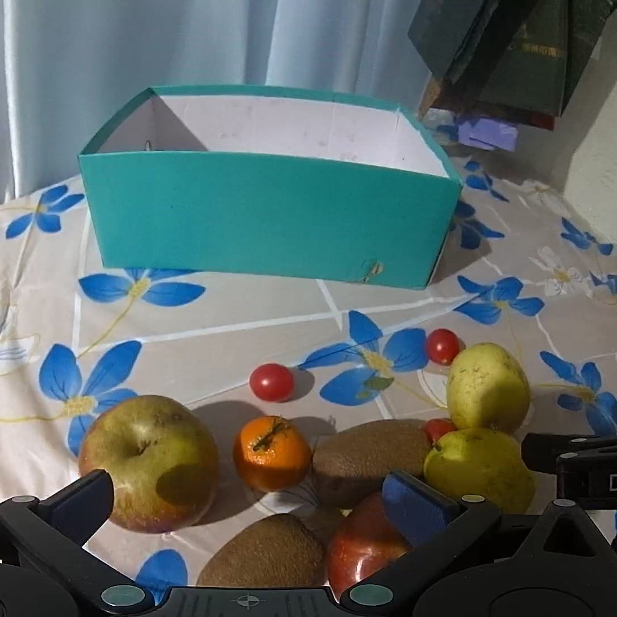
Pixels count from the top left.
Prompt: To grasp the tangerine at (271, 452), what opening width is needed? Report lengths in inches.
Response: Around 1.6in across.

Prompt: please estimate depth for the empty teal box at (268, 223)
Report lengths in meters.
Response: Depth: 0.304m.

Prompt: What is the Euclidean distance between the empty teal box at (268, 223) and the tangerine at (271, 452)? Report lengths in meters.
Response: About 0.179m, straight-line.

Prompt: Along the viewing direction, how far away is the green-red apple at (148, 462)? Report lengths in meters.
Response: Around 0.180m.

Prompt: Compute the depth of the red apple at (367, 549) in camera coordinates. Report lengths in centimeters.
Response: Estimated at 16.5cm.

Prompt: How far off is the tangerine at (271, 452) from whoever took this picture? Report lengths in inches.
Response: 8.3in.

